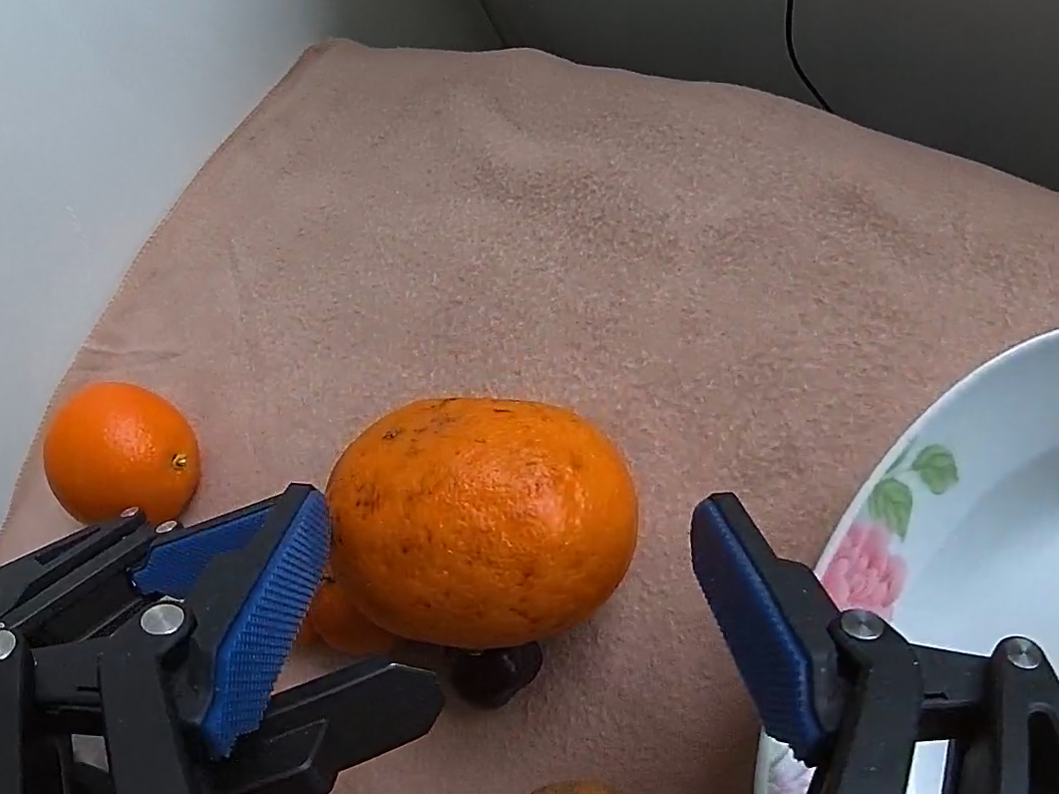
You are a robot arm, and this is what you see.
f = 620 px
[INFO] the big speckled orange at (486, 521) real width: 6.2 cm.
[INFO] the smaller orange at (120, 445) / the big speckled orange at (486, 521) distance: 16.9 cm.
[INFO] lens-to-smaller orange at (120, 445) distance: 19.8 cm.
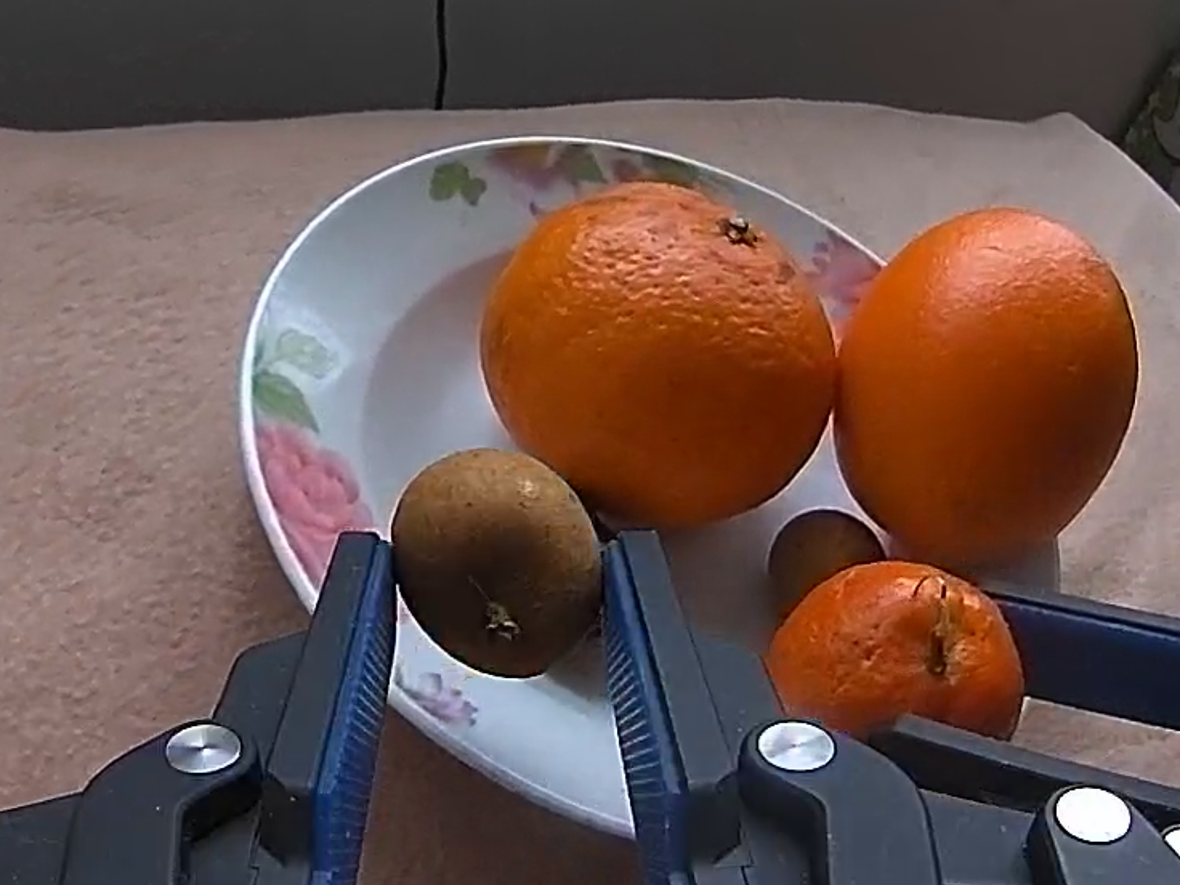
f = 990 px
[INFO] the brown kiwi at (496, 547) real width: 2.5 cm.
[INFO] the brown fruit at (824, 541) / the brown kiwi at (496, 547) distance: 10.2 cm.
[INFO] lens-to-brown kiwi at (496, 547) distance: 11.5 cm.
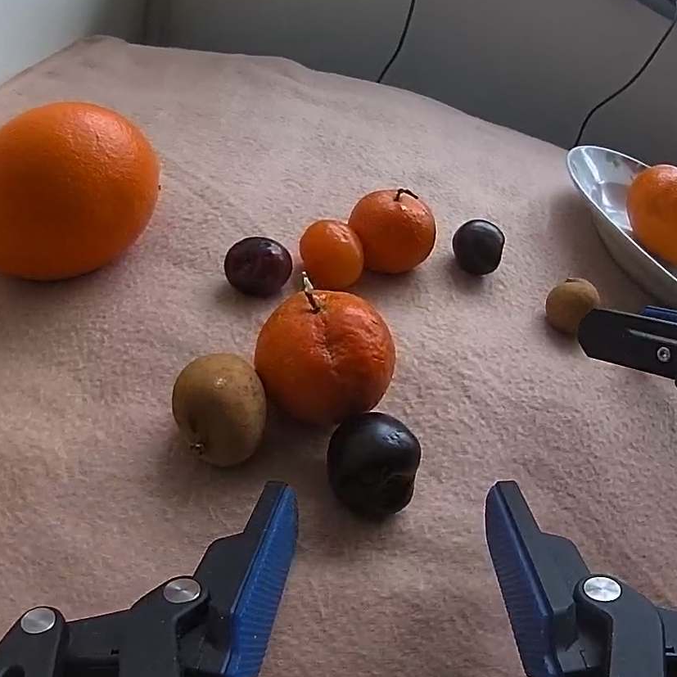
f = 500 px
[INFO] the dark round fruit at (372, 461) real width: 2.4 cm.
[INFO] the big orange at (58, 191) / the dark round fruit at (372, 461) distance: 12.7 cm.
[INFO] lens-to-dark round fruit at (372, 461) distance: 12.6 cm.
